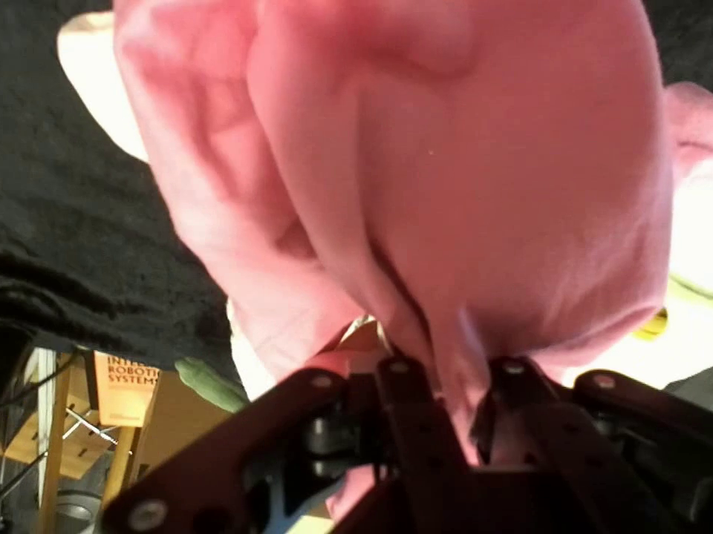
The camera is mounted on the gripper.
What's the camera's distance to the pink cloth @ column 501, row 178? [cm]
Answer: It's 14.3 cm away.
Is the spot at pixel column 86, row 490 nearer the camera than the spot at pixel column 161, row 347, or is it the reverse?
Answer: It looks like the spot at pixel column 161, row 347 is nearer.
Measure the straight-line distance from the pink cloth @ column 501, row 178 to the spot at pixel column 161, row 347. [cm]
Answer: They're about 37.8 cm apart.
